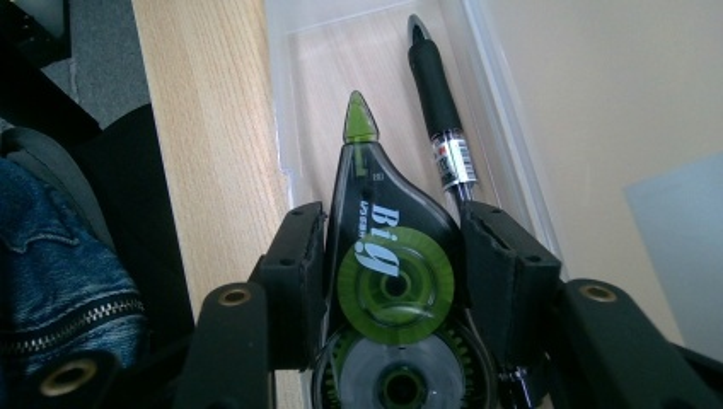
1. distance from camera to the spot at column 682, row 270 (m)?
It's roughly 0.112 m from the lens.
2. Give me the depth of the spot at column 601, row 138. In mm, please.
Maybe 127 mm.
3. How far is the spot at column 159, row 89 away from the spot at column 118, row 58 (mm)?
Around 1122 mm, point to point.
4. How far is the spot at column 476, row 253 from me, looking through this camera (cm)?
About 8.4 cm from the camera.
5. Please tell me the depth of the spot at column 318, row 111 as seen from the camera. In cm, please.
14.9 cm or so.
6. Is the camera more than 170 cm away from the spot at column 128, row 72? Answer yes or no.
no
